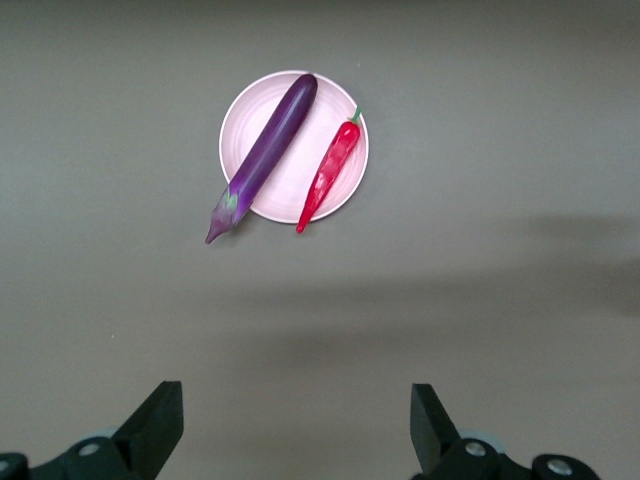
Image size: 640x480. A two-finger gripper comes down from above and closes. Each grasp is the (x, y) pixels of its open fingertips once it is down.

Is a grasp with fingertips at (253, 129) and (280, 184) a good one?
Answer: Yes

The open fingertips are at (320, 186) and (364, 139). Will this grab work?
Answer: No

